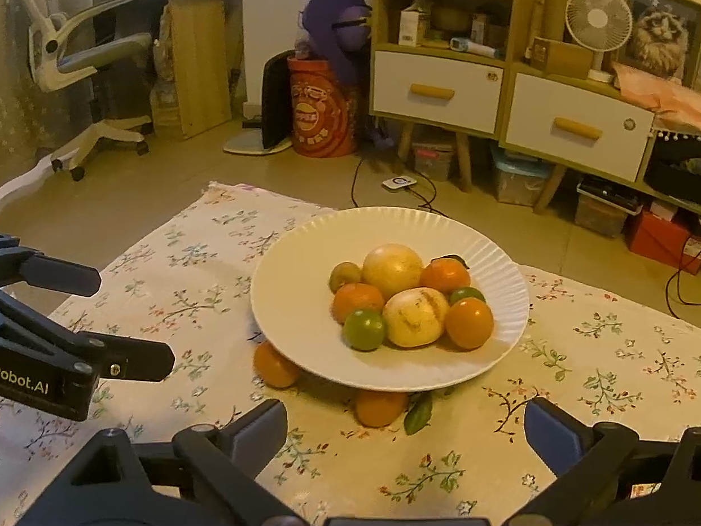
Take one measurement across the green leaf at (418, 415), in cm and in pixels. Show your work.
Physical size ≈ 3.0 cm
Edges: (407, 433), (432, 397)
Size in pixels = √((432 - 407)² + (433 - 397)²) = 44 px
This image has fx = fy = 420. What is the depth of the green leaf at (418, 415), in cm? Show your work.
Distance = focal length · physical size / size in pixels = 420 · 3.0 / 44 = 28.6 cm
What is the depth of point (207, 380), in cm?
28.0
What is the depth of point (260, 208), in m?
0.458
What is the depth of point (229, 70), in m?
1.590
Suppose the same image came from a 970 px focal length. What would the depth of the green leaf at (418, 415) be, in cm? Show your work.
Distance = focal length · physical size / size in pixels = 970 · 3.0 / 44 = 66.1 cm
